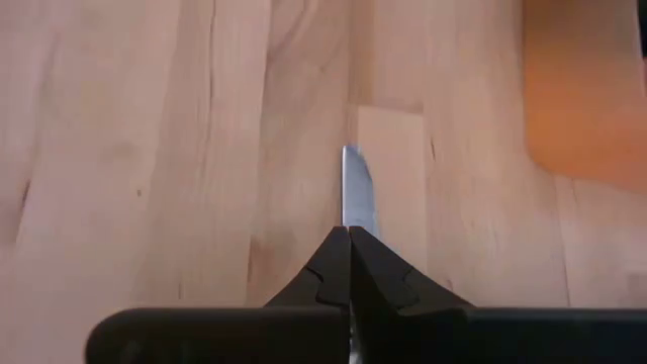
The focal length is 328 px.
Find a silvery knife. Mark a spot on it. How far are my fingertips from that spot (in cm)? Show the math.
Where the fingertips would meet: pixel (353, 239), depth ~ 10.9 cm
Silvery knife: pixel (355, 192), depth ~ 17.0 cm
Ahead = object depth - fingertip depth = 17.0 - 10.9 = 6.1 cm
Right of the fingertips ~ 0.8 cm
Down from the fingertips ~ -1.4 cm
Straight-line distance = sqrt(ahead**2 + right**2 + down**2) = sqrt(6.1**2 + 0.8**2 + (-1.4)**2) = 6.3 cm
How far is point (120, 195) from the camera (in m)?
0.14
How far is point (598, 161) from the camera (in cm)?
21.7
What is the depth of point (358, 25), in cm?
19.6
